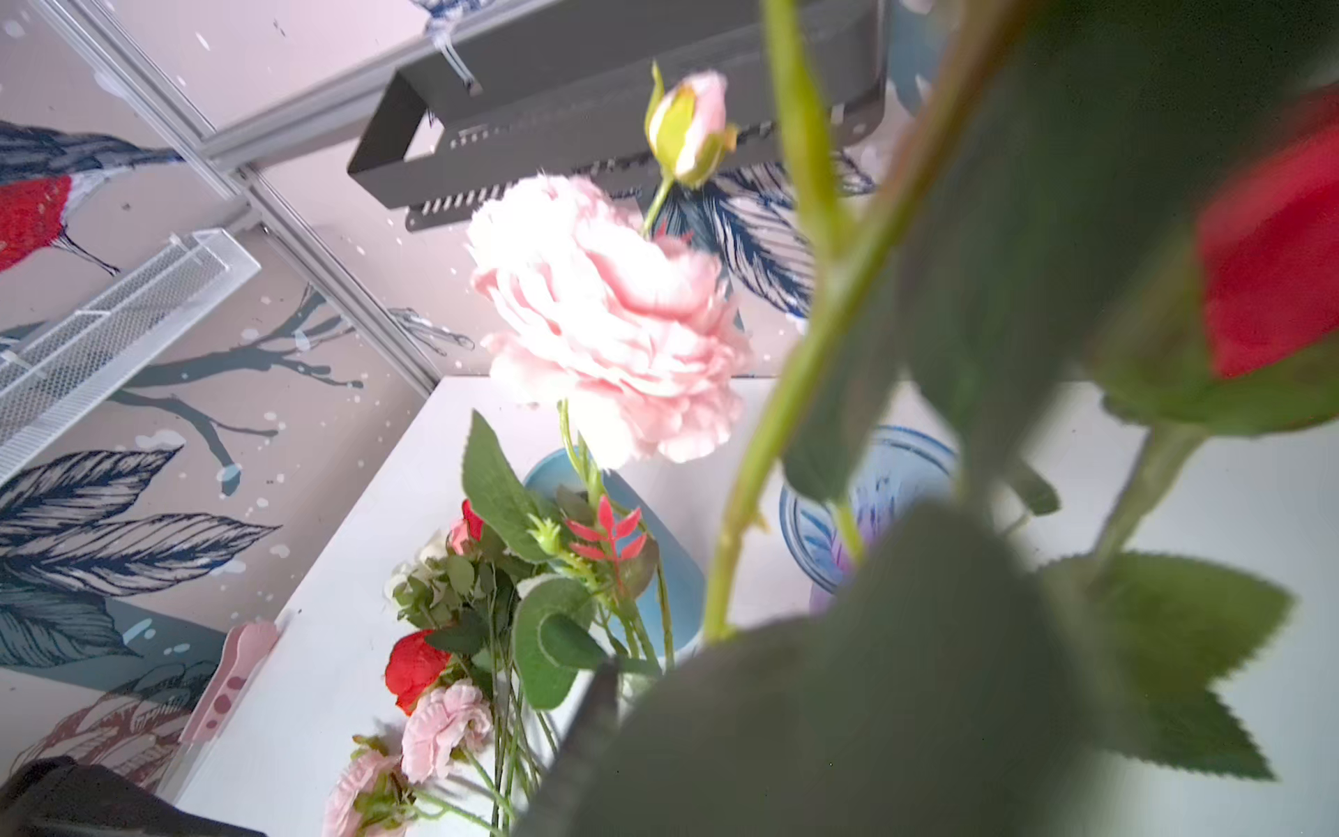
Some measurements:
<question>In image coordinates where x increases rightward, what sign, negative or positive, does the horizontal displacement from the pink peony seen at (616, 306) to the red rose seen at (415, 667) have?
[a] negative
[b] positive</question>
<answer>[a]</answer>
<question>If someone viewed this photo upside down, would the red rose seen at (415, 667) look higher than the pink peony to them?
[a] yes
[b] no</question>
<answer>[a]</answer>
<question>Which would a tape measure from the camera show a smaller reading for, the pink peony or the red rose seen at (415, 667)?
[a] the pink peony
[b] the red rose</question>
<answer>[a]</answer>
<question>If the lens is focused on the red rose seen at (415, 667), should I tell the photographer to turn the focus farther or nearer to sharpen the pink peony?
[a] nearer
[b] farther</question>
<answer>[a]</answer>
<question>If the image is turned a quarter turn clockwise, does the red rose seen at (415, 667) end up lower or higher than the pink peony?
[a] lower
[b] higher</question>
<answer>[b]</answer>
